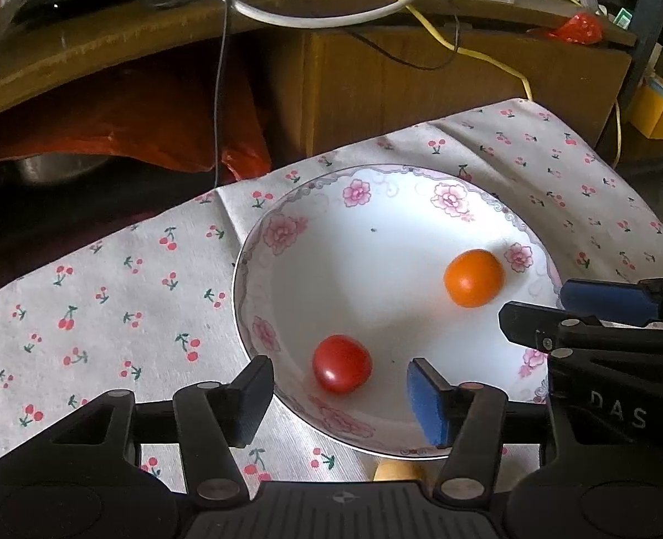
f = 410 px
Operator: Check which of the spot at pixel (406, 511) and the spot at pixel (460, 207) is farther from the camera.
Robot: The spot at pixel (460, 207).
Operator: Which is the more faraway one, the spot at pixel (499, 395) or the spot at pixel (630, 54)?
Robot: The spot at pixel (630, 54).
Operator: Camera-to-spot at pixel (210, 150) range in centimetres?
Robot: 36.1 centimeters.
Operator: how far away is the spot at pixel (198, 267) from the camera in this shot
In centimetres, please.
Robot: 24.8 centimeters.
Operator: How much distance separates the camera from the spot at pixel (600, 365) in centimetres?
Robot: 9.1 centimeters.
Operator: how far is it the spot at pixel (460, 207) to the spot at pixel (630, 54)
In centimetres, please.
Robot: 44.2 centimeters.
